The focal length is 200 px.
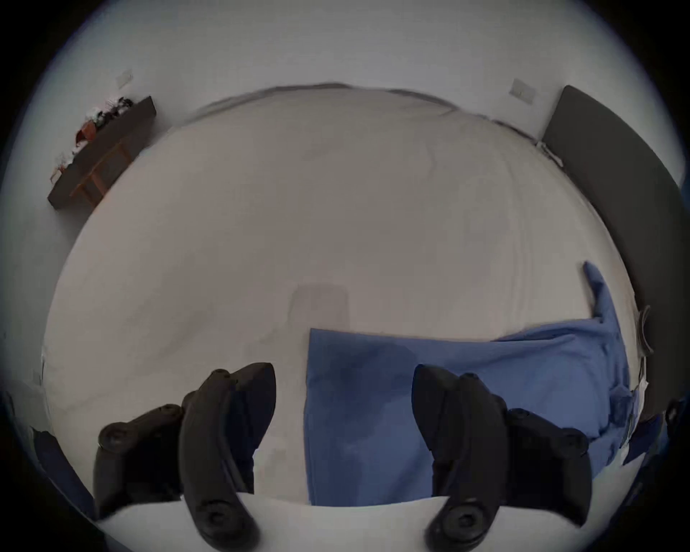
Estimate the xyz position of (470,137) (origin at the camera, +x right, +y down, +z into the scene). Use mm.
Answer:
(330, -368, 392)

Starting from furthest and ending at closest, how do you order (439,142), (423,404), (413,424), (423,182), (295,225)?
1. (439,142)
2. (423,182)
3. (295,225)
4. (413,424)
5. (423,404)

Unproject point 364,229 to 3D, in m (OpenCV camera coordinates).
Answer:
(0.021, -0.050, 0.214)

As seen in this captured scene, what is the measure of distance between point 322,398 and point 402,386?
0.062m

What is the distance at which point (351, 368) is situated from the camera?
0.479 ft

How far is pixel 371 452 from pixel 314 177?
0.312 metres

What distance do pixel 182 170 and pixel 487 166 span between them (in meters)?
0.635

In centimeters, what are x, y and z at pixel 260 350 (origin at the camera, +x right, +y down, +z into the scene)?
(-6.9, 6.0, 15.1)

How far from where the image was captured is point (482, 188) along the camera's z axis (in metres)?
0.271

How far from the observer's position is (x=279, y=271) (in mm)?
187

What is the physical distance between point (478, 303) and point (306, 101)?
696 mm

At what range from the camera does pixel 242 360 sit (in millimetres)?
146

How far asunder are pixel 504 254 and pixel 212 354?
0.334 meters

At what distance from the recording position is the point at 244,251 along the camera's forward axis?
199 millimetres

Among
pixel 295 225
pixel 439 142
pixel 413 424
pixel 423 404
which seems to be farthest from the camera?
pixel 439 142

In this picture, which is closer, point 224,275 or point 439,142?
point 224,275

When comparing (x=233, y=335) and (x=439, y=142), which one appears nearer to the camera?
(x=233, y=335)

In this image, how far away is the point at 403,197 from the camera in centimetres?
24.4

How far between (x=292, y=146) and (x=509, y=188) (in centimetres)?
41.4

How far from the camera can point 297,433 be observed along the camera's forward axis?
0.120m

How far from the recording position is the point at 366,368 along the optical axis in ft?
0.479

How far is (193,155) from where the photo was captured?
328 mm

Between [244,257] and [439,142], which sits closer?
[244,257]
